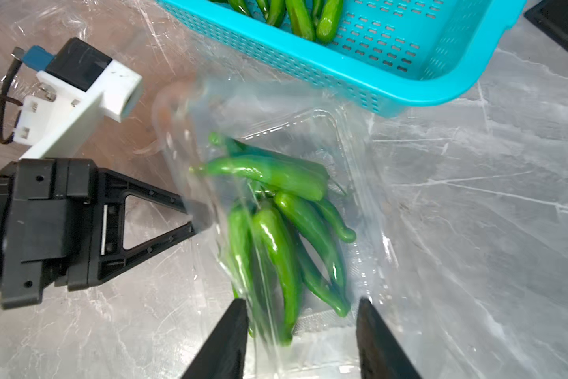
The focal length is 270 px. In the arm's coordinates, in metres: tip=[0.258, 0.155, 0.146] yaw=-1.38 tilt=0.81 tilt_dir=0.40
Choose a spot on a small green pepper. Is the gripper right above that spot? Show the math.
Small green pepper: at (295, 207)
Spot straight below the gripper: (335, 285)
Error right in the picture ≈ -0.023 m
Error up in the picture ≈ 0.049 m
Picture right, in the arm's axes = (cos(yaw), sin(yaw)) = (cos(-1.38), sin(-1.38)) = (0.190, -0.982)
Picture up, in the arm's axes = (-sin(yaw), cos(yaw)) = (0.982, 0.190)
Move = error right * picture right + error up * picture up = -0.023 * (0.190, -0.982) + 0.049 * (0.982, 0.190) = (0.044, 0.032) m
Target = tip + move = (0.258, 0.155) + (0.044, 0.032) = (0.302, 0.187) m
Distance to move = sqrt(0.044^2 + 0.032^2) = 0.054 m
Lined up (within 0.02 m)? 0.054 >= 0.02, so no
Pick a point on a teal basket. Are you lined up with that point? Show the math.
Teal basket: at (408, 54)
Spot straight below the gripper: (335, 285)
Error right in the picture ≈ 0.077 m
Error up in the picture ≈ 0.196 m
Picture right, in the arm's axes = (cos(yaw), sin(yaw)) = (cos(-1.38), sin(-1.38)) = (0.190, -0.982)
Picture up, in the arm's axes = (-sin(yaw), cos(yaw)) = (0.982, 0.190)
Move = error right * picture right + error up * picture up = 0.077 * (0.190, -0.982) + 0.196 * (0.982, 0.190) = (0.207, -0.038) m
Target = tip + move = (0.258, 0.155) + (0.207, -0.038) = (0.465, 0.117) m
Distance to move = sqrt(0.207^2 + (-0.038)^2) = 0.210 m
Lined up (within 0.02 m)? 0.210 >= 0.02, so no
